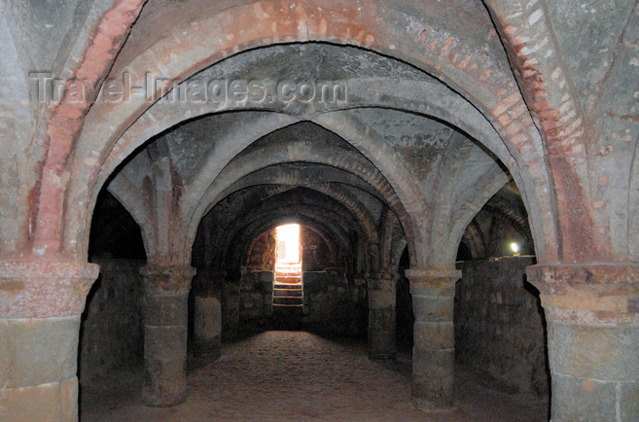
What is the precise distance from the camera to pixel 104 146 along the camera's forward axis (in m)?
3.47

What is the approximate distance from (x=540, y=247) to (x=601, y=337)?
0.67 m

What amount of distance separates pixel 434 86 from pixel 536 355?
478 cm

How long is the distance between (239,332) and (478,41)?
13.2 metres

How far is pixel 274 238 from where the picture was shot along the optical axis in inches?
744

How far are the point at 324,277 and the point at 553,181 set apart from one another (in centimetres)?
1349

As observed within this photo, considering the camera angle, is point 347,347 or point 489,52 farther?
point 347,347

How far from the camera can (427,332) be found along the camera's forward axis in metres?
6.61

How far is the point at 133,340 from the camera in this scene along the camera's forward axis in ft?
33.6

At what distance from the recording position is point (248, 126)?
5970 millimetres

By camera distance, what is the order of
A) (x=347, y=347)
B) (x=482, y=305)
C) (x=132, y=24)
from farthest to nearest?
(x=347, y=347) > (x=482, y=305) > (x=132, y=24)

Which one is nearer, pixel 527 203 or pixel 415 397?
pixel 527 203

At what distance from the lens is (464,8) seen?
3.32m

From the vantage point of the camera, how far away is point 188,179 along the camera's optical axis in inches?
258

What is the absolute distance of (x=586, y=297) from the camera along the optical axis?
10.2 feet

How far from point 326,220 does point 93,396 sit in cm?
735

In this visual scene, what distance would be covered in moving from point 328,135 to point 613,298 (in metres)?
4.68

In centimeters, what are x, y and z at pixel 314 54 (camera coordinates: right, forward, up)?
(-5, 462, 145)

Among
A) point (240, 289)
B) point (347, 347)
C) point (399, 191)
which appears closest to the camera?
point (399, 191)

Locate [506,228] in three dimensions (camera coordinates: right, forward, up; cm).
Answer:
(430, 1151, -42)

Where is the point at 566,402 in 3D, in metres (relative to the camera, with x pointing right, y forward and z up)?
(1.56, 3.15, -1.21)

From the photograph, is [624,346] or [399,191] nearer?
[624,346]

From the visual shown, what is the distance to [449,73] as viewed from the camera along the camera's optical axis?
11.6 feet
